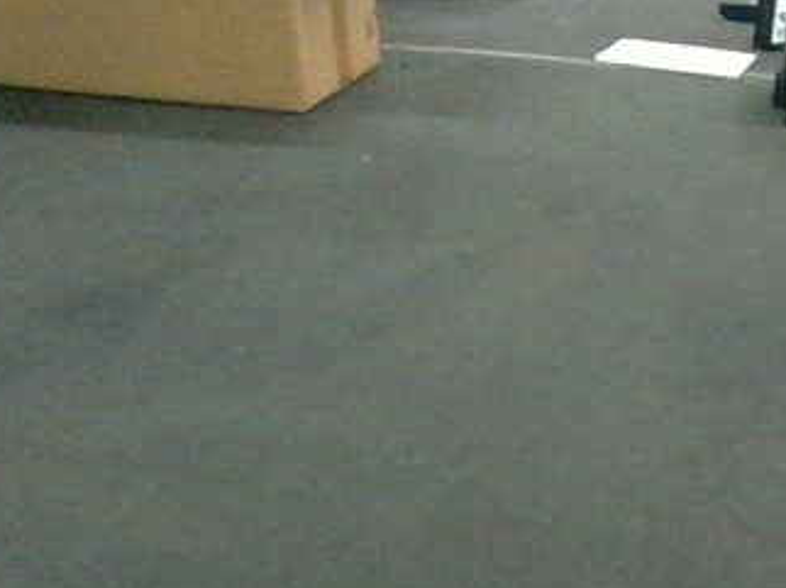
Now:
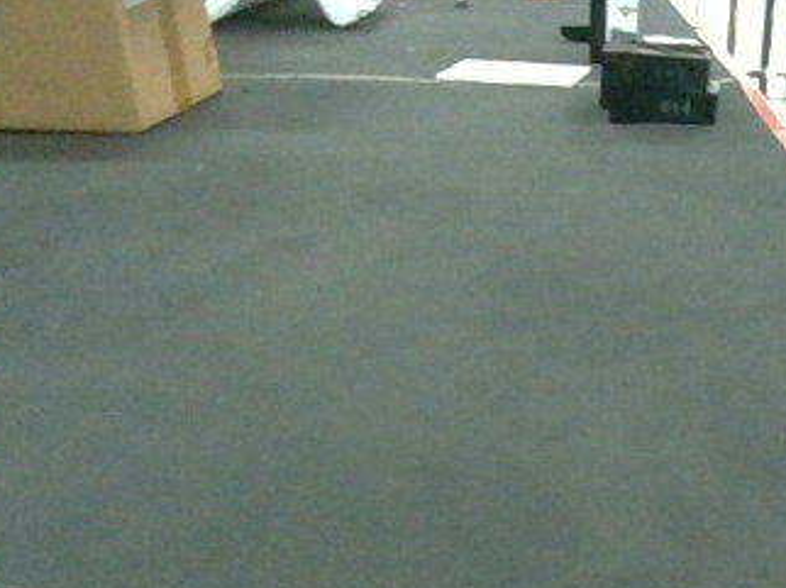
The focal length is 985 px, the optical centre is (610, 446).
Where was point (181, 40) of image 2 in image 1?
[347, 14]
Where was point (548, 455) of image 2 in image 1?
[771, 555]
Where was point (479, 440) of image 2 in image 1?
[695, 529]
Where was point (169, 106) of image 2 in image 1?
[332, 83]
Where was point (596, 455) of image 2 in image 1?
out of view
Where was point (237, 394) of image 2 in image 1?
[434, 448]
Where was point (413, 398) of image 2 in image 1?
[619, 468]
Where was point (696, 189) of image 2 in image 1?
out of view
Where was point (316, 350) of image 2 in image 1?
[509, 397]
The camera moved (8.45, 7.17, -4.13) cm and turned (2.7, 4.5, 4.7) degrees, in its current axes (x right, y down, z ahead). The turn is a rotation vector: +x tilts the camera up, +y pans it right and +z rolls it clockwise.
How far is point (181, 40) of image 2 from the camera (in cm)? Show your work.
Same point in image 1: (347, 14)
Lens distortion: small
Corrected for the turn = (347, 14) rotated by (-2.7, -4.5, -4.7) degrees = (235, 84)
Parallax in x = 235 - 181 = 54 px
Pixels from centre = 235 - 610 = -375 px
Depth = (focal length * move right - pixels from centre * move ahead) / parallax = (985 * 8.45 - (-375) * (-4.13)) / 54 = (8323.25 - 1548.75) / 54 = 6774.5 / 54 = 125.5 cm
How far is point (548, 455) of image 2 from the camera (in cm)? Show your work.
Same point in image 1: (771, 555)
Lens distortion: small
Corrected for the turn = (771, 555) rotated by (-2.7, -4.5, -4.7) degrees = (703, 591)
Parallax in x = 703 - 548 = 155 px
Pixels from centre = 703 - 610 = 93 px
Depth = (focal length * move right - pixels from centre * move ahead) / parallax = (985 * 8.45 - 93 * (-4.13)) / 155 = (8323.25 - (-384.09)) / 155 = 8707.34 / 155 = 56.2 cm
